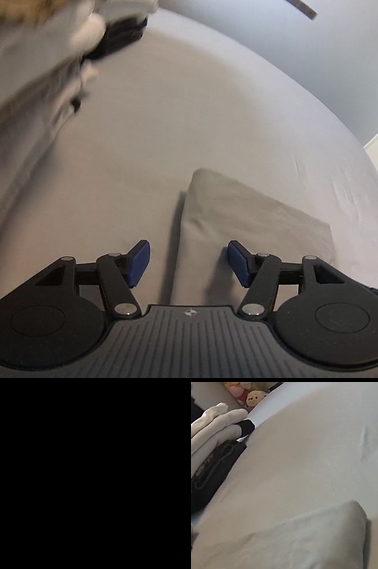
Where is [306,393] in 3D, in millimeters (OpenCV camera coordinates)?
(51, -230, 713)

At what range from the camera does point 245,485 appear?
477 mm

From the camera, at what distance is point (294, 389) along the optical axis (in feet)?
2.948

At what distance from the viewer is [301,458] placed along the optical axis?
1.291 ft

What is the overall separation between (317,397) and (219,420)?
253 mm

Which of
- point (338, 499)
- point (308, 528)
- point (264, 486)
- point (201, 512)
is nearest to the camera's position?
point (308, 528)

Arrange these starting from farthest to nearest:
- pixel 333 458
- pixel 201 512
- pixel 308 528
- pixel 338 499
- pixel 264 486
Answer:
pixel 201 512, pixel 264 486, pixel 333 458, pixel 338 499, pixel 308 528

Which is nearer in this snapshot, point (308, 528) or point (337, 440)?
point (308, 528)

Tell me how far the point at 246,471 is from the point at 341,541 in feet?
1.306

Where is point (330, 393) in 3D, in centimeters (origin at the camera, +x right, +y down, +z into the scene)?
(9.4, -18.7, 56.6)

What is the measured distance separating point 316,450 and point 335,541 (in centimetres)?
23.1

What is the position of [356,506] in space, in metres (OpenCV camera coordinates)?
(0.054, 0.023, 0.192)

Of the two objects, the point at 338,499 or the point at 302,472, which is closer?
the point at 338,499

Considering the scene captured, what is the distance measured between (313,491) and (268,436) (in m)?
0.339

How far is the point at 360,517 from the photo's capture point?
18.5 centimetres

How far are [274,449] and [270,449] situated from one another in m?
0.019

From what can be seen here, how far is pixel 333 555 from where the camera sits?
0.155 metres

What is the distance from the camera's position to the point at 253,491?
43.4cm

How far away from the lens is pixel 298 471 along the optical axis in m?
0.368

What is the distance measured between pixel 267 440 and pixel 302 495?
1.034 feet

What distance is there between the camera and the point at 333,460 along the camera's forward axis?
0.325 meters

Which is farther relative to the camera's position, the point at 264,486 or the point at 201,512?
the point at 201,512

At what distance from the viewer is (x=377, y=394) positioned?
398 millimetres
